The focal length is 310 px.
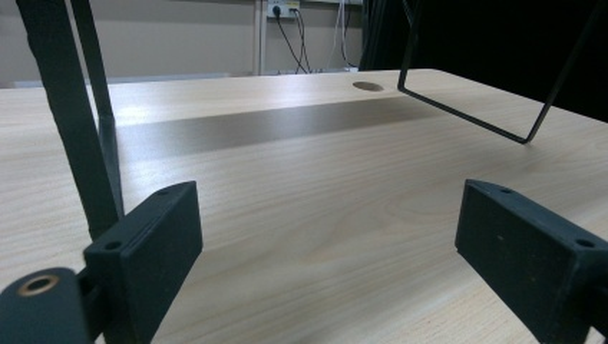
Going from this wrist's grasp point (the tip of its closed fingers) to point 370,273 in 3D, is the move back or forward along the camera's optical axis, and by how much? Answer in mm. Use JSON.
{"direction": "forward", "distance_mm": 84}

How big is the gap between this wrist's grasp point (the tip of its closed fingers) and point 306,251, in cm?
10.4

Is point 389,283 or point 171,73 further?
point 171,73

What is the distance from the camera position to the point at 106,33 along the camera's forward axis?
3.764 feet

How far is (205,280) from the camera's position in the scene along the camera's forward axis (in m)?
0.180

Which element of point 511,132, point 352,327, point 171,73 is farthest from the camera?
point 171,73

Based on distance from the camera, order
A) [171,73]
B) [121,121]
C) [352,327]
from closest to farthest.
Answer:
[352,327]
[121,121]
[171,73]

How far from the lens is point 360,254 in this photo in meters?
0.210

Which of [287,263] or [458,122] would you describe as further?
[458,122]

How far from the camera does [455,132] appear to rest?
0.430 meters

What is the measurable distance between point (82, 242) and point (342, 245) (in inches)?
6.63

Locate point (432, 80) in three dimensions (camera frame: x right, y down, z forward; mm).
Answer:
(291, -208, 703)

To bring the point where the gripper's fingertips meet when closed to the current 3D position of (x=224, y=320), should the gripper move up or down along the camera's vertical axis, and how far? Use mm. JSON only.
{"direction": "down", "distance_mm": 69}

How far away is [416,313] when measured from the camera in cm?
17.4

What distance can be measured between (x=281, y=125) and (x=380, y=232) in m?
0.211

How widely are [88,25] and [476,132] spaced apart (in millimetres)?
483

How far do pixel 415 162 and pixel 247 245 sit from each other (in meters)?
0.215

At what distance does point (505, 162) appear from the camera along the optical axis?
1.188 feet

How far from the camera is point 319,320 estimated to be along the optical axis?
16.5 centimetres

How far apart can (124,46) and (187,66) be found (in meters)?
0.244

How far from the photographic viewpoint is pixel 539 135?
0.456 metres

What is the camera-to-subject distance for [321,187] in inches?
10.92

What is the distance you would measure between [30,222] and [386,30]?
1424 millimetres

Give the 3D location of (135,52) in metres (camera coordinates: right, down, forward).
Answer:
(-0.662, -0.475, 1.220)

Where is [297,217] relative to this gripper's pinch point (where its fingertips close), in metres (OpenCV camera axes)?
(-0.014, 0.026, 0.124)

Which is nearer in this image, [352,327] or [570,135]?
[352,327]

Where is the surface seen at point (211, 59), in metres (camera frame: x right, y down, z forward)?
(-0.412, -0.506, 1.388)
